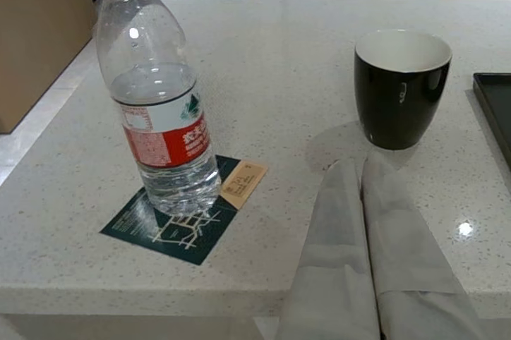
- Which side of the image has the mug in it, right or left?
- right
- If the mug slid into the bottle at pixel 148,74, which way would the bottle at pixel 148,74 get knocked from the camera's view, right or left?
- left
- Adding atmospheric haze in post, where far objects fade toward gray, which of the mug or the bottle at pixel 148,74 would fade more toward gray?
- the mug
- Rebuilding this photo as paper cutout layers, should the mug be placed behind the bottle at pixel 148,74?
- yes
